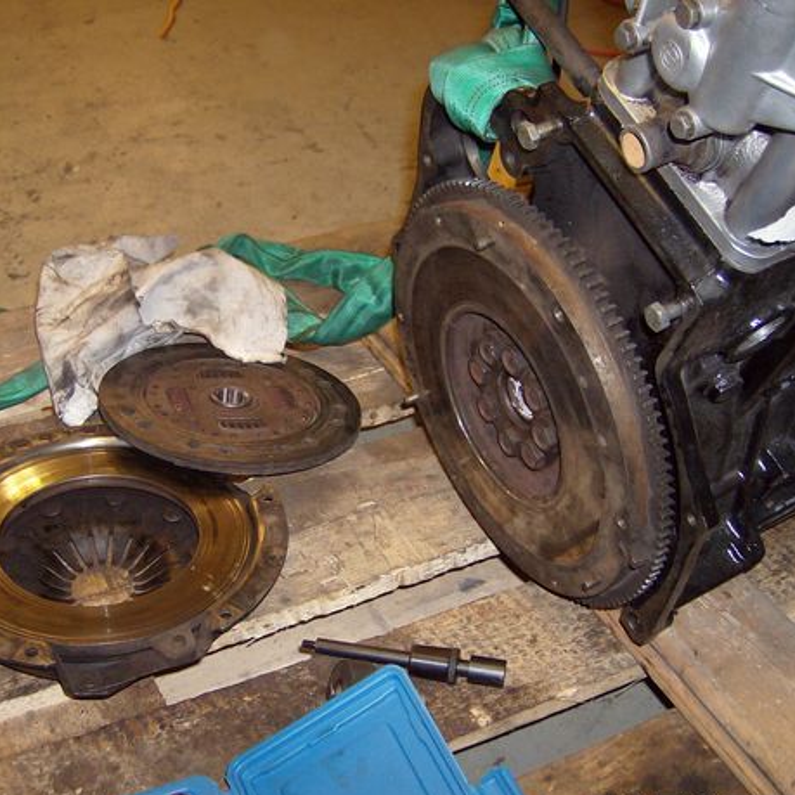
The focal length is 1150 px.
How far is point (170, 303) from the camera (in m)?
0.970
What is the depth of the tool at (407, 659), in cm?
76.2
